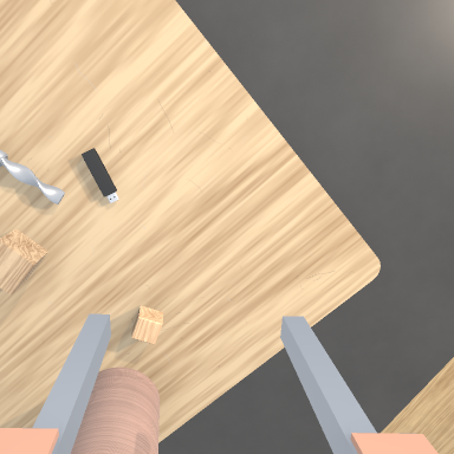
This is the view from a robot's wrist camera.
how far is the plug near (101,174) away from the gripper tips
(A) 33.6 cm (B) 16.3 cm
(B)
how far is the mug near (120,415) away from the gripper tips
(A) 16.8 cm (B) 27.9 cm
(A)
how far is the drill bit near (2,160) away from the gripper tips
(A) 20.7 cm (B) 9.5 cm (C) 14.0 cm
(A)
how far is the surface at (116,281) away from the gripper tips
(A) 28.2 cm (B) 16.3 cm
(B)
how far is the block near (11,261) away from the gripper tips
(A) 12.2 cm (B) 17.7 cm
(B)
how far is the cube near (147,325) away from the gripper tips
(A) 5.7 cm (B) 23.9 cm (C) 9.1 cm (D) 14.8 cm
(D)
